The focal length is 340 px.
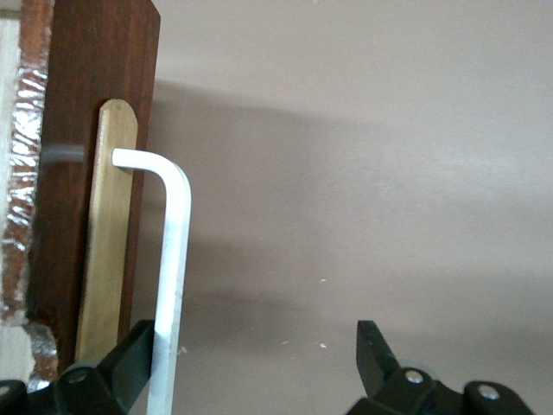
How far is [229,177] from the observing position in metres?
0.286

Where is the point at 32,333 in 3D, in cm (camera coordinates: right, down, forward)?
(-8.8, 4.4, 11.9)

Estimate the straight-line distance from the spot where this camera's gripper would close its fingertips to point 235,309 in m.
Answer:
0.126

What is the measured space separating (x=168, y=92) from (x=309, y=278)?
20.0cm

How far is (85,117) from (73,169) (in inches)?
0.85

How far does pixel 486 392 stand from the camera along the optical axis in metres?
0.095

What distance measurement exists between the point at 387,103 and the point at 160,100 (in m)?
0.195

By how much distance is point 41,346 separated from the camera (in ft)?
0.399

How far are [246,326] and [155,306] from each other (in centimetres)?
8.2

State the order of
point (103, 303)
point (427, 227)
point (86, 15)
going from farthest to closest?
point (427, 227) > point (103, 303) > point (86, 15)

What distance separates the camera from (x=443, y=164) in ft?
0.906

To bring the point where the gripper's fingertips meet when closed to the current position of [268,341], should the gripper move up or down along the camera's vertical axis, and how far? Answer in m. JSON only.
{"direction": "down", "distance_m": 0.048}

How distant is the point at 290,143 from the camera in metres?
0.283

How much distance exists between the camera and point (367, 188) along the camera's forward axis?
0.279 meters

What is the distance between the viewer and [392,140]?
27.9cm

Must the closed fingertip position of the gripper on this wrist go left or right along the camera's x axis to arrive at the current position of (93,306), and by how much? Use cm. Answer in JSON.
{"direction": "left", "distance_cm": 6.8}

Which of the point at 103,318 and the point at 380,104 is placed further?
the point at 380,104

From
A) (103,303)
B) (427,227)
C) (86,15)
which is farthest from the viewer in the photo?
(427,227)

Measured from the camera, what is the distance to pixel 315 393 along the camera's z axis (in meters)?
0.280

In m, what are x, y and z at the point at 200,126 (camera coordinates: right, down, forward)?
(-0.068, -0.073, 0.288)

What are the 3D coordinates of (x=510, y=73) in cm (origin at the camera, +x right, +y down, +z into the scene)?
(19.1, -11.3, 27.4)

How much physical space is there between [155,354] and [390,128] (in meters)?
0.238

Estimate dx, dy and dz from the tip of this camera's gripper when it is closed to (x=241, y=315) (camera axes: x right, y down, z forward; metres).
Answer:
(-0.022, 0.026, 0.120)

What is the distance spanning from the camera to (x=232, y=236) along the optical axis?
286mm

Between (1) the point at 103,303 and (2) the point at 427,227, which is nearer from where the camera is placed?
(1) the point at 103,303

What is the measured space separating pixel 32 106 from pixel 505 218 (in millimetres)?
316

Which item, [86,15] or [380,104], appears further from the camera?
[380,104]
